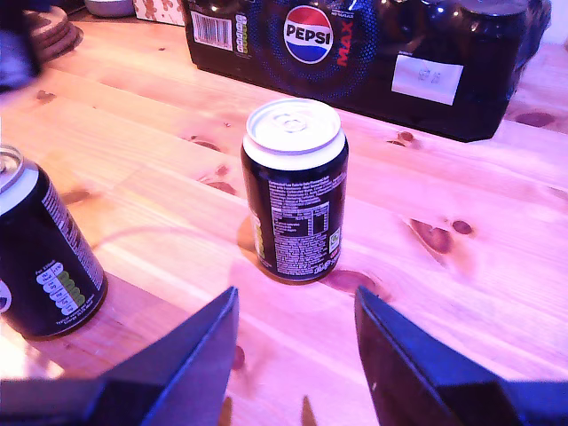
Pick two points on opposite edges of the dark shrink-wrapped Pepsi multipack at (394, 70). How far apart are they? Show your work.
Real size ≈ 35.9 cm
Edge pixels: (209, 70), (522, 70)
Size in pixels = 522 − 209 = 313 px
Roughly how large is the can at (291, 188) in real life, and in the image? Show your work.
Real size ≈ 12.1 cm
Edge pixels: (286, 279), (298, 98)
Size in pixels = √((298 − 286)² + (279 − 98)²) = 181 px
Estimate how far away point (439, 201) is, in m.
0.342
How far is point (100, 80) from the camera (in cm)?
53.0
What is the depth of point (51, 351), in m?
0.258
